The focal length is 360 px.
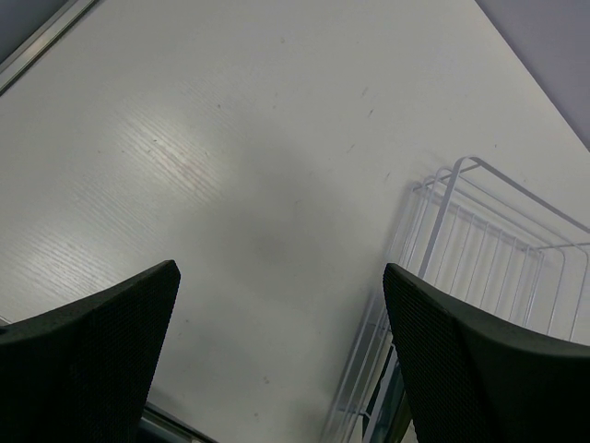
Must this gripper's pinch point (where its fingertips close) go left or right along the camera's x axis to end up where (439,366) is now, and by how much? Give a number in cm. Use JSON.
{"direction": "right", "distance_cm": 4.3}

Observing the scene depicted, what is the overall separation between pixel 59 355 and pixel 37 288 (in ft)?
1.093

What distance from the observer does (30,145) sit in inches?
13.49

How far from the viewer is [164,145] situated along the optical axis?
38.3 cm

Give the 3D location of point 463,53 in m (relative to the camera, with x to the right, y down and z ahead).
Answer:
(0.251, -0.251, 0.528)

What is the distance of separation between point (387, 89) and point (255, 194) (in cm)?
23.2

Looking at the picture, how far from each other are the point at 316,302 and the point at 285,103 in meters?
0.242

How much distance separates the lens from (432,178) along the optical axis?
0.504 metres

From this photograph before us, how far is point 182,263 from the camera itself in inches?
15.23

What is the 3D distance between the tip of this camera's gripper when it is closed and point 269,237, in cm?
27.2

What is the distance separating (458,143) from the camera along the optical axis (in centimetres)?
52.2

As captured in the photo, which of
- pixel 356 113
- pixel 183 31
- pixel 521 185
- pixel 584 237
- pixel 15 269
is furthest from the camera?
pixel 584 237

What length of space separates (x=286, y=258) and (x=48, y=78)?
30.5 cm

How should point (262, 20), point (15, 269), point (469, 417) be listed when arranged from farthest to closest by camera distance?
point (262, 20) > point (15, 269) > point (469, 417)

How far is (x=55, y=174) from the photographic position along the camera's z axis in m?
0.349

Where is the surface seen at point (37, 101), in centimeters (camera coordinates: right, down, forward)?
(-24.8, -11.8, 34.5)

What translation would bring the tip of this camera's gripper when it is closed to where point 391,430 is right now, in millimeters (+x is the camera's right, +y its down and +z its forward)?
(91, 162, 162)

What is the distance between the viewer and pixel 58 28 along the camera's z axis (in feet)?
1.162

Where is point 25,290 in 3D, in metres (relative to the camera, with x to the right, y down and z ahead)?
(-0.255, 0.063, 0.339)

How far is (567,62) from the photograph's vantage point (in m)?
0.542

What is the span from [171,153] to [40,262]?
6.50 inches

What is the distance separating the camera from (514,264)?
21.97 inches

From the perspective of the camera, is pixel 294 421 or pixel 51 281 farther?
pixel 294 421

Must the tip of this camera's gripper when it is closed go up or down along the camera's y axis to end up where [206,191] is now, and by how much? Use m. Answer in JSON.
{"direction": "up", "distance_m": 0.053}

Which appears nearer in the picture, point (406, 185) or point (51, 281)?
point (51, 281)

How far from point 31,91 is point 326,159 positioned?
315 mm

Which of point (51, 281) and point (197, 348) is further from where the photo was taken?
point (197, 348)
